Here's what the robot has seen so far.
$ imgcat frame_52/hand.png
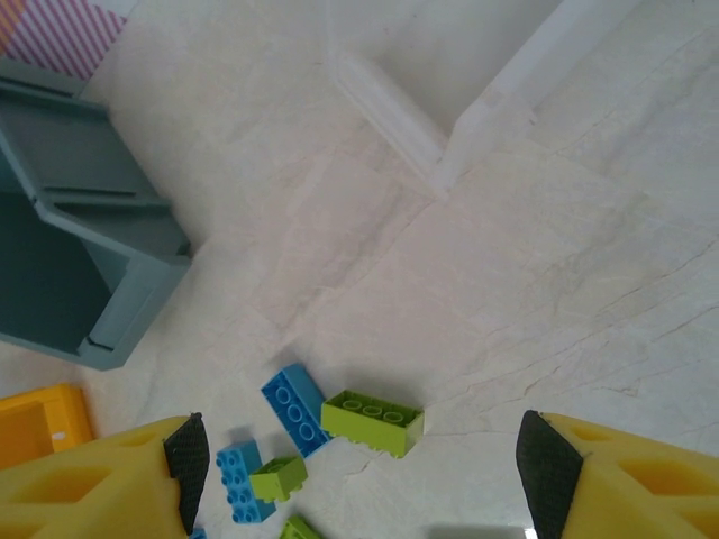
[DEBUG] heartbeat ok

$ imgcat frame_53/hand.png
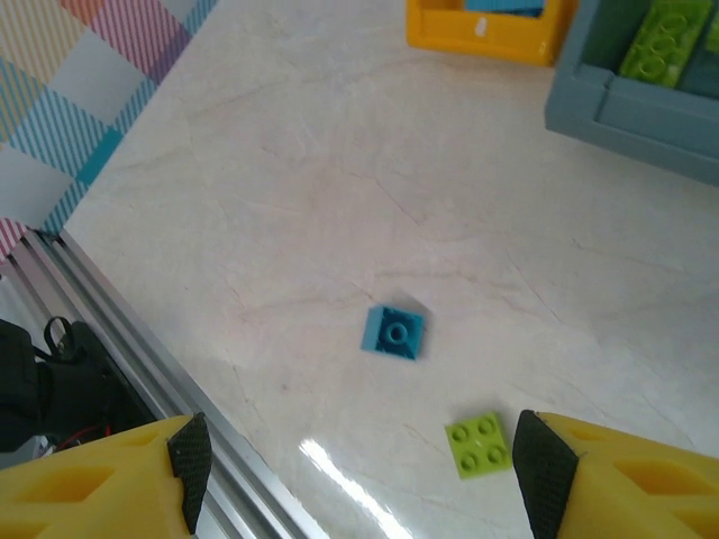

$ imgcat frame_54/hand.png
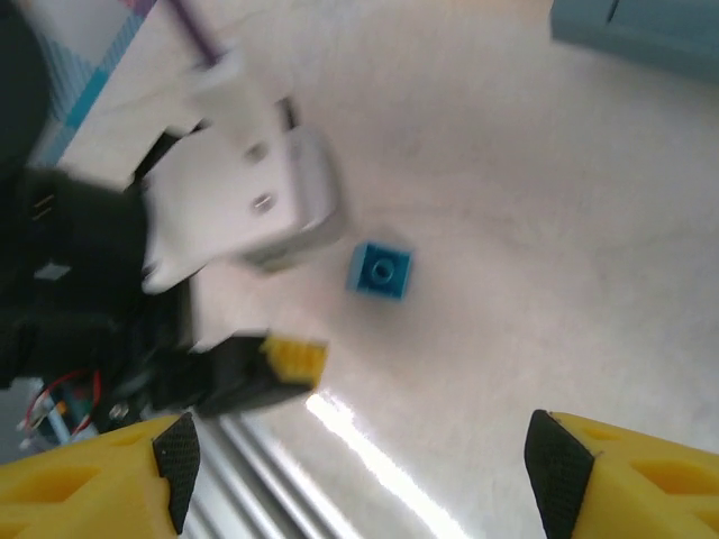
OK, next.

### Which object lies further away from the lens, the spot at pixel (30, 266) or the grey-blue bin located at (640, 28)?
grey-blue bin located at (640, 28)

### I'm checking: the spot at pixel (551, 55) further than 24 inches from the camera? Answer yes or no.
no

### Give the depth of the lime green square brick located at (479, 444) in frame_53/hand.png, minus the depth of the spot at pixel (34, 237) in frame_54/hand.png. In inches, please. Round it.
5

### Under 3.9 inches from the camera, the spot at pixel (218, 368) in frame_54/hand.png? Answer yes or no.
no

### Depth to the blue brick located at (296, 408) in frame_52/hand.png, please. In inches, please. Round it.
13

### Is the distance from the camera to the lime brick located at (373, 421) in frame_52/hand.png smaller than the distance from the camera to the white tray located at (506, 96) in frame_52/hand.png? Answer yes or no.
no

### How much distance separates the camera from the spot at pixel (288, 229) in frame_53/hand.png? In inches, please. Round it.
16

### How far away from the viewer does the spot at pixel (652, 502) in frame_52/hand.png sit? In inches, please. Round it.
2

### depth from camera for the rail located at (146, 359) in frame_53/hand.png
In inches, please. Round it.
17

